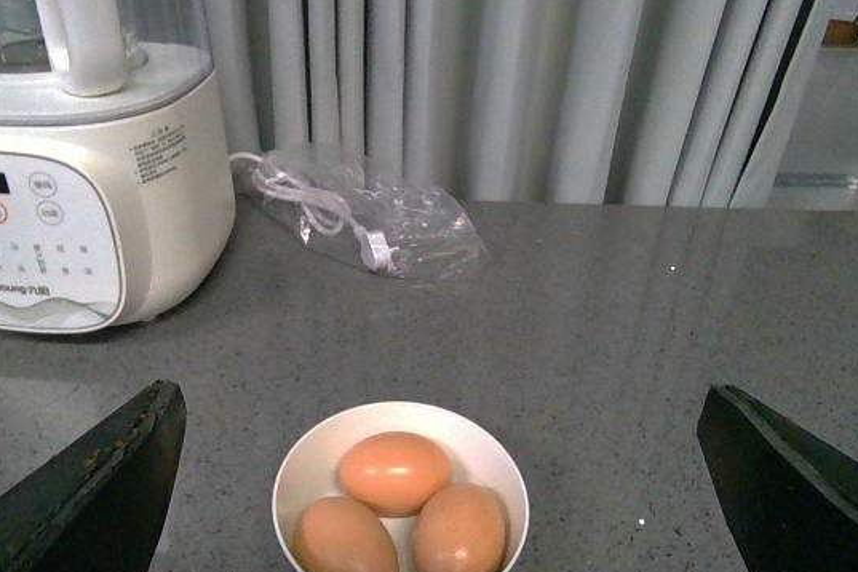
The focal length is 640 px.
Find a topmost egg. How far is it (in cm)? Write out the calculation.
Location: (390, 470)
Endpoints: (365, 440), (424, 502)
Span in the image = sqrt((424 - 365)**2 + (502 - 440)**2) = 86 px
Real span ~ 4.4 cm
Depth = focal length * real span / span in the image = 640 * 4.4 / 86 = 32.7 cm
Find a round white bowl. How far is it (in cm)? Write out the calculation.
Location: (305, 478)
Endpoints: (274, 517), (528, 517)
Span in the image = 528 - 274 = 254 px
Real span ~ 11.6 cm
Depth = focal length * real span / span in the image = 640 * 11.6 / 254 = 29.2 cm
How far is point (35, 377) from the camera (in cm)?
42.7
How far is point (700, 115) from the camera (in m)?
0.634
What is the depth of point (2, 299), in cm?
42.2
